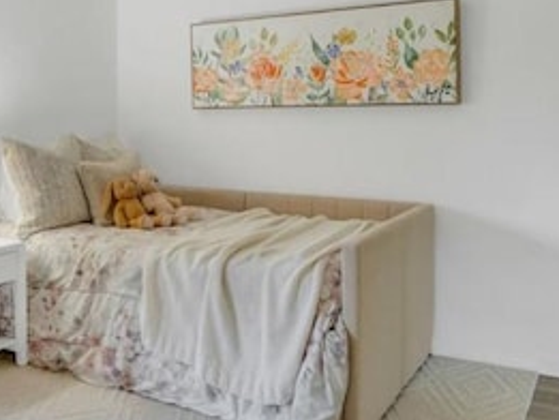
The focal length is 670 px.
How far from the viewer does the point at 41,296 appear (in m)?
3.18

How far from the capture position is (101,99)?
4.18 meters

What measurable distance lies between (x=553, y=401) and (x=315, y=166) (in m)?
1.54

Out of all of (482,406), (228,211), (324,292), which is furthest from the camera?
(228,211)

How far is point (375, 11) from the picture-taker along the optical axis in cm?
344

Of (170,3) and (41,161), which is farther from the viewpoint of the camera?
(170,3)

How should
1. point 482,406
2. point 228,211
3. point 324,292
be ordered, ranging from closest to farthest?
point 324,292, point 482,406, point 228,211

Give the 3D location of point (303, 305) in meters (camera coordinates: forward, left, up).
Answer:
(2.50, -0.07, -0.33)

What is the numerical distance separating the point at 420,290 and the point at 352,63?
3.91ft

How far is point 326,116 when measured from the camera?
145 inches

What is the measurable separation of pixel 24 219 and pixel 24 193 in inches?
5.1

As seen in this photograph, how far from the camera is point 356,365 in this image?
2.50 m

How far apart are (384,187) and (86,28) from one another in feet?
6.74

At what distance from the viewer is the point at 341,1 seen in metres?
3.55

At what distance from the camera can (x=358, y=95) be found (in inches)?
140

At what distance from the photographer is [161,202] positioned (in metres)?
3.48

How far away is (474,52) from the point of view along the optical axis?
3.32 meters

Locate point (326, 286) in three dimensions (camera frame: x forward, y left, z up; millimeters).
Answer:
(2501, -157, -263)

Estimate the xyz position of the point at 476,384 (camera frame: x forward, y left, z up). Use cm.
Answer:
(320, -84, -75)

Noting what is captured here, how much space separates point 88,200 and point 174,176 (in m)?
0.75

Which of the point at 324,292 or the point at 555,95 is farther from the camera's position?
the point at 555,95

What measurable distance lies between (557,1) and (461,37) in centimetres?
44
